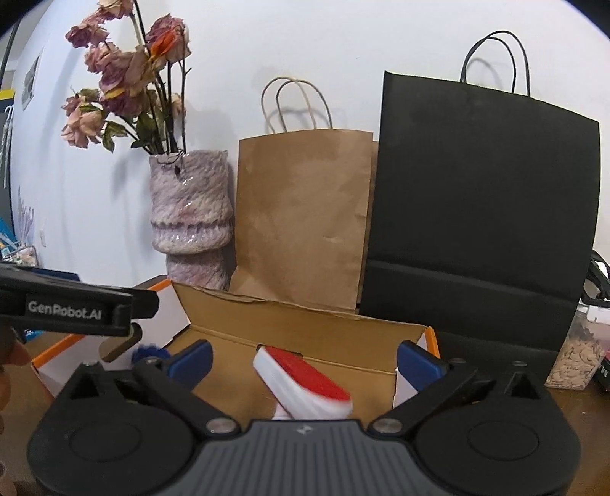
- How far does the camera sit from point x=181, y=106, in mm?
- 399 mm
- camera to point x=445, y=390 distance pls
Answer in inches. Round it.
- 3 in
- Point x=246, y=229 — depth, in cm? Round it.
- 40 cm
